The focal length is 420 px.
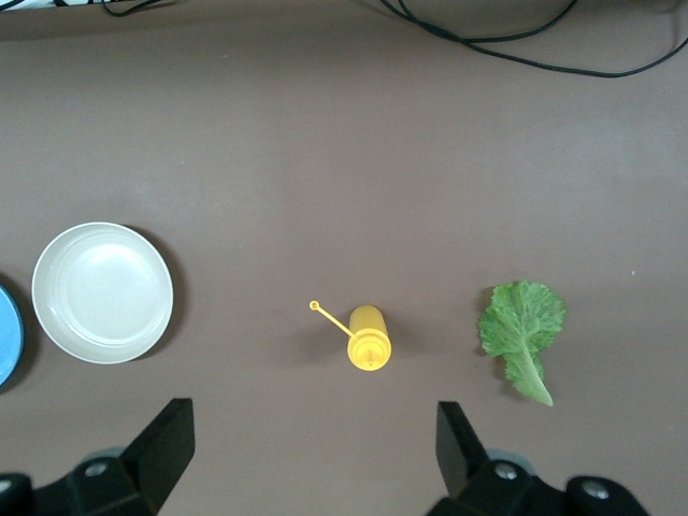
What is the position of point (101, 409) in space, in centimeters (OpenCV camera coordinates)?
(-36.2, 22.1, 60.8)

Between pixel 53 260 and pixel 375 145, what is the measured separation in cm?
47.4

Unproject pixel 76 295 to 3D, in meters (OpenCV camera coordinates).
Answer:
(-0.384, 0.050, 0.587)

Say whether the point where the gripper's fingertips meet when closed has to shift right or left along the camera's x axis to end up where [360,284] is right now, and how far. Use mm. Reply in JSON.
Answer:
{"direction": "right", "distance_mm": 30}

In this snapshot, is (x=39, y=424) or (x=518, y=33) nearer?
(x=518, y=33)

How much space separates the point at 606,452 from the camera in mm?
599

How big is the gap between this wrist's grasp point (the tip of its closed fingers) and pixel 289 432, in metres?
0.49

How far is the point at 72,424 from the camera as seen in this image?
0.61 meters

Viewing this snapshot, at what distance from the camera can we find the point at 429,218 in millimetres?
578

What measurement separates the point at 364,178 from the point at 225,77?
23.7 centimetres

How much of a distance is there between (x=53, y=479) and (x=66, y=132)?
0.51 m

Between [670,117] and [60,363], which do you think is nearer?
[670,117]

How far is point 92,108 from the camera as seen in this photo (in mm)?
575

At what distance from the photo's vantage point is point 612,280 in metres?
0.58

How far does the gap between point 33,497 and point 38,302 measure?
58.6 cm

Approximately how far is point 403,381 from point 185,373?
31.6 centimetres

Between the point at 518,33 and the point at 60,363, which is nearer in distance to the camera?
the point at 518,33

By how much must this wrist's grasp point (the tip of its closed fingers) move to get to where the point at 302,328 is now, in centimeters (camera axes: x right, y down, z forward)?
(-5.2, 3.8, 42.9)

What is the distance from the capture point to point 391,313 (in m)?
0.59

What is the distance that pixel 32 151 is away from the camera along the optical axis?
58.1cm

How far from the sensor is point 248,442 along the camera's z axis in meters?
0.61

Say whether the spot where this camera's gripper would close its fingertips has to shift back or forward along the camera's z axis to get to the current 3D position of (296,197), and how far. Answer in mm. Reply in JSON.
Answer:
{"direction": "forward", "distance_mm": 415}

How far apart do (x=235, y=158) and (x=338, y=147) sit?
14.3cm

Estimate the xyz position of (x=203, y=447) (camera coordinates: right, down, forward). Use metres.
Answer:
(-0.211, 0.278, 0.610)

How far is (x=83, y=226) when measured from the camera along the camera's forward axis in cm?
56.1
